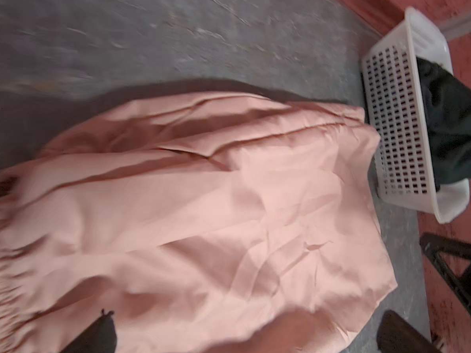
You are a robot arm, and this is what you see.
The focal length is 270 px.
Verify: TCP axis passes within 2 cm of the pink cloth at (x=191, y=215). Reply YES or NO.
NO.
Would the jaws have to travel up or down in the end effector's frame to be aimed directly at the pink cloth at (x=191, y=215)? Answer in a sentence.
In the gripper's frame, pointing straight at the pink cloth at (x=191, y=215) requires the gripper to move down.
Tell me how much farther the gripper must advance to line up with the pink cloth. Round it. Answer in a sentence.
Along the tool axis, the pink cloth sits beyond the tool tip by 10 cm.
